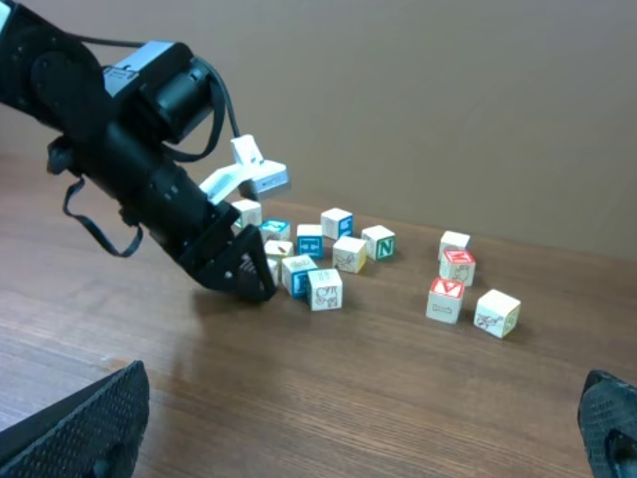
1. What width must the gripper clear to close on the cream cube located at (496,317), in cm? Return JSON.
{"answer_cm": 4.0}
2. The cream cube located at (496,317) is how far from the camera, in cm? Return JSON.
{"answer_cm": 41.5}
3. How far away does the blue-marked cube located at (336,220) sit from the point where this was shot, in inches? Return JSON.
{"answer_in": 22.5}
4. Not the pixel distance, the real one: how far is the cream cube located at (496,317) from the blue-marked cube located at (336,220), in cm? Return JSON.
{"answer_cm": 24.1}
